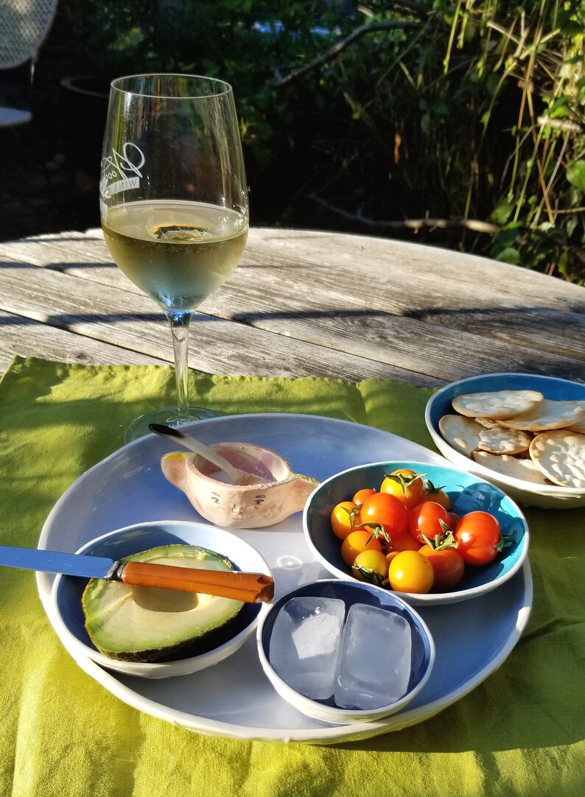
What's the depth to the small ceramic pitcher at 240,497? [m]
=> 0.687 meters
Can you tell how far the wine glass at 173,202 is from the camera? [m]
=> 0.755 meters
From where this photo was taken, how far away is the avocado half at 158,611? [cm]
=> 59.9 centimeters
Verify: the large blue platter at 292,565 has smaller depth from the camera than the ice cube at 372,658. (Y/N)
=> N
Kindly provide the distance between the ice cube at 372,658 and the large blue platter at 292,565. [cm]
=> 11.0 centimeters
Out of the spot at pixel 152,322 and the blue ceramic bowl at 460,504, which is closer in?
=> the blue ceramic bowl at 460,504
